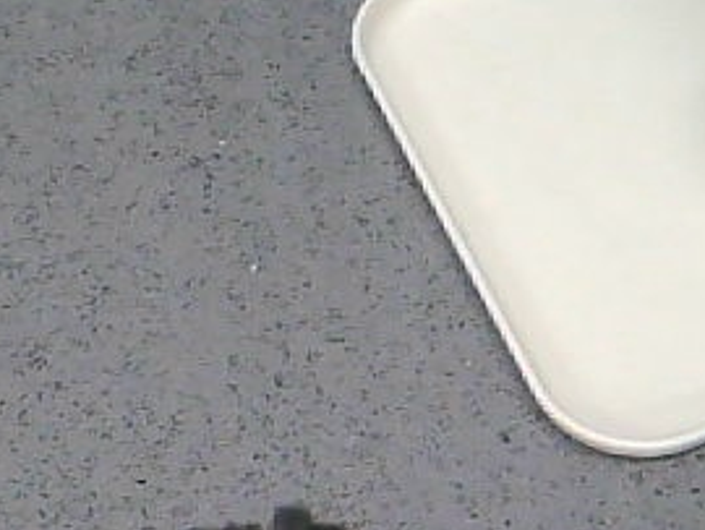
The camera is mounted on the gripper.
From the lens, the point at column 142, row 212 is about 46.9cm away.
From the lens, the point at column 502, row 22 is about 49.4cm away.
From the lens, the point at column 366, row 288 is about 43.9cm away.
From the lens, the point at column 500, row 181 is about 45.5cm away.
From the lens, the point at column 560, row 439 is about 39.8cm away.
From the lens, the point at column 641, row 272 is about 42.6cm away.
